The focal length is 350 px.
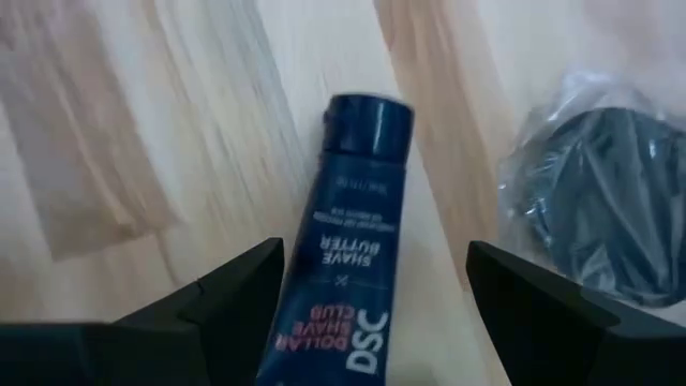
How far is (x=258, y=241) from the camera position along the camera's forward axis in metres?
0.123

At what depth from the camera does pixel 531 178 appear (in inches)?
5.62

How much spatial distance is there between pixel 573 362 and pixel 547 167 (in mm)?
100

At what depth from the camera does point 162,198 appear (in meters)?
0.119

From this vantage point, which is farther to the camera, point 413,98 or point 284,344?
point 413,98

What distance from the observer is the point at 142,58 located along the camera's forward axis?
0.121 meters

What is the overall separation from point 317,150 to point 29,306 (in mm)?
106

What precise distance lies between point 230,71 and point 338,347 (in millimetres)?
101

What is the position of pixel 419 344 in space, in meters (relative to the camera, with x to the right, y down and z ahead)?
(0.029, 0.057, 0.131)

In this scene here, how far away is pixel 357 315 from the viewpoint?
0.097 metres

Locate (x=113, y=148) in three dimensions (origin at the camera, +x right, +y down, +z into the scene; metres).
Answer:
(-0.078, -0.016, 0.117)

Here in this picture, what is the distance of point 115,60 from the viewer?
0.119 meters

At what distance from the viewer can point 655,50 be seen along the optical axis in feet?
0.529

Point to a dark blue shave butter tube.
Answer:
(353,257)

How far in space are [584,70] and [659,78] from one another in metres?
0.041

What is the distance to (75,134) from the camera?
0.115 meters

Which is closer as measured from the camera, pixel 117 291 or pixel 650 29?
pixel 117 291

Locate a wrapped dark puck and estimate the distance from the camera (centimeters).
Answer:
(611, 204), 14.2 centimeters
